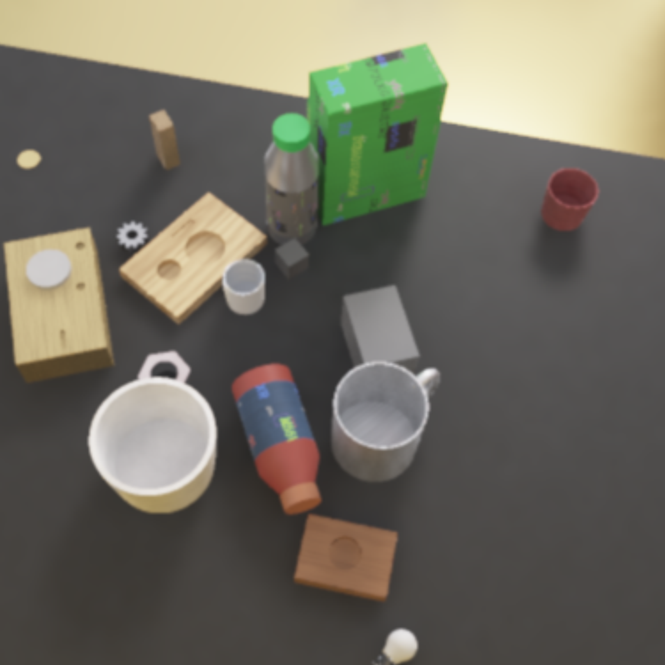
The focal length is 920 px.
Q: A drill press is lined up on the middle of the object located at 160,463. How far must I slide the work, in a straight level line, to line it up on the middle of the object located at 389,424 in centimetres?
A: 17.8
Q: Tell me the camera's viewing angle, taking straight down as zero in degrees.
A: 28
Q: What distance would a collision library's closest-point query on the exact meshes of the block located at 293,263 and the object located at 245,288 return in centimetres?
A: 2.6
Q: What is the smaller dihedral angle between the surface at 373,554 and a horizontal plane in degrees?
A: 0
